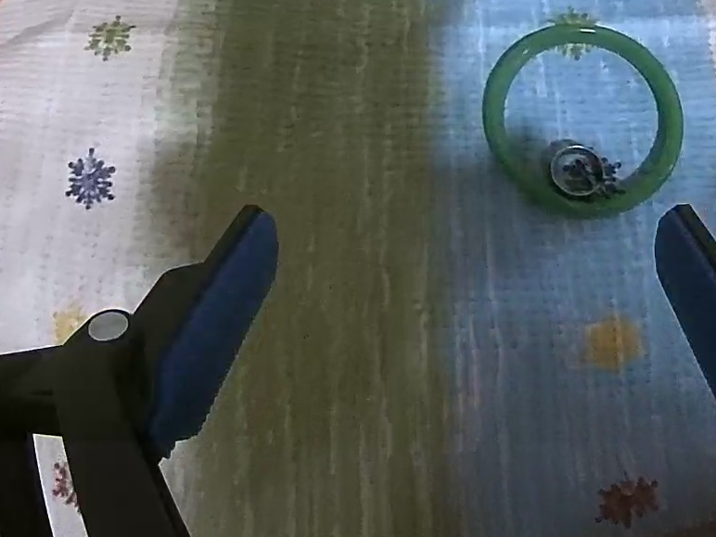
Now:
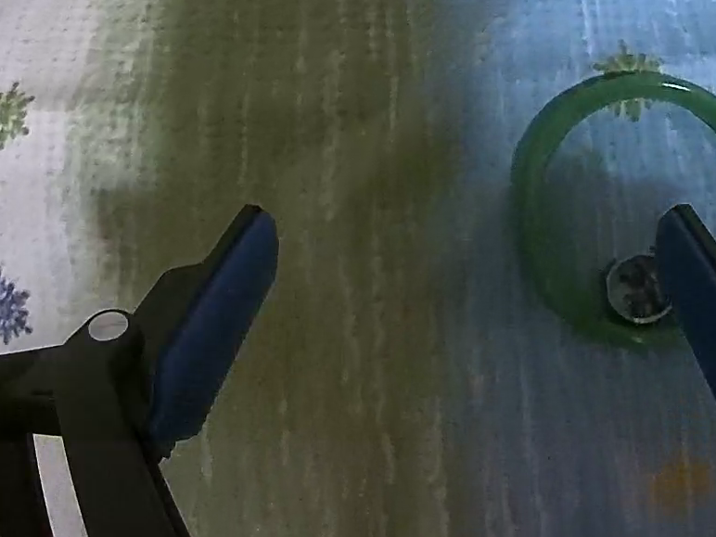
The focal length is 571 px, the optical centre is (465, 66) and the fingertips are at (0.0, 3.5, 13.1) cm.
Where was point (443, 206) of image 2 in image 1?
[437, 107]
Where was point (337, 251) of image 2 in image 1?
[362, 135]
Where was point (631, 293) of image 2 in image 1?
[571, 179]
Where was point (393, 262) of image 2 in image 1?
[400, 144]
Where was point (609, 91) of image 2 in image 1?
[558, 37]
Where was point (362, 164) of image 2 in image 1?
[382, 77]
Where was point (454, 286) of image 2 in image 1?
[442, 162]
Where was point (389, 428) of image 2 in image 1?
[388, 267]
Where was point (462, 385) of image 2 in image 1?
[444, 235]
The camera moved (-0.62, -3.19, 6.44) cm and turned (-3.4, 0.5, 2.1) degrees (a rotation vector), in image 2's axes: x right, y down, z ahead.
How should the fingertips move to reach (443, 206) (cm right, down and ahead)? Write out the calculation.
Match in image 1: (437, 107)
Lens distortion: small
Corrected for the turn = (437, 107) rotated by (3.4, -0.5, -2.1) degrees = (433, 74)
Disparity in y = 74 - 206 = -132 px
Pixels from centre = 74 - 66 = 8 px
Depth = (focal length * move down - pixels from centre * move ahead) / disparity = (571 * (-3.19) - 8 * 6.44) / (-132) = (-1821.49 - 51.52) / (-132) = -1873.01 / (-132) = 14.2 cm
Right of the camera = (x - centre x) * depth / focal length = (443 - 465) * 14.2 / 571 = -0.5 cm
Down from the camera = (y - centre y) * depth / focal length = (206 - 66) * 14.2 / 571 = 3.5 cm
From the fingertips = (right, down, depth) - fingertips = (-0.5, 3.5, 14.2) - (0.0, 3.5, 13.1) = (-0.5, 0.0, 1.1) cm
Between the fingers? maybe
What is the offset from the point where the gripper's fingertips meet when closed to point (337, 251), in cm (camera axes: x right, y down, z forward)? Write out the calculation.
Match in image 1: (362, 135)
Lens distortion: small
Corrected for the turn = (362, 135) rotated by (3.4, -0.5, -2.1) degrees = (359, 105)
Disparity in y = 105 - 251 = -146 px
Pixels from centre = 105 - 66 = 39 px
Depth = (focal length * move down - pixels from centre * move ahead) / disparity = (571 * (-3.19) - 39 * 6.44) / (-146) = (-1821.49 - 251.16) / (-146) = -2072.65 / (-146) = 14.2 cm
Right of the camera ≈ -3.4 cm
Down from the camera ≈ 4.9 cm
From the fingertips = (right, down, depth) - fingertips = (-3.4, 4.9, 14.2) - (0.0, 3.5, 13.1) = (-3.4, 1.4, 1.1) cm
Between the fingers? maybe
